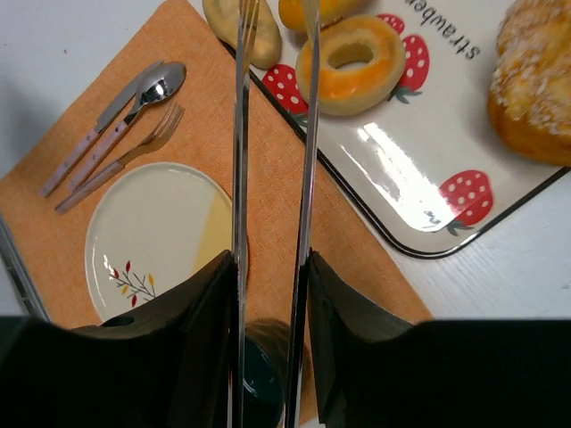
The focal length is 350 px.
1. For alignment with the knife at (113, 109), is a left correction of the hand required? Reply YES or NO.
YES
2. How big is the sideways gap from the hand to the plate at (161, 222), and which way, in cm? Just the number. Use signs: + is right.
-13.3
3. Side offset from my fingertips to the spoon, in cm? Just the number. Use signs: + is right.
-13.5
4. The fork at (165, 128) sideways from the fingers: how far, in cm? Just the number. Use signs: + is right.
-13.1
5. If the end effector travels 30 cm straight along where it's pointed, does it stop short of the fork at (165, 128)? Reply YES or NO.
NO
6. The spoon: how far in front of the fingers, along the direction the hand points, in cm? Just the number.
28.9
7. Along the line the hand is pointing, how far ahead of the fingertips does the plate at (161, 222) lie, in cm? Just the number.
16.1
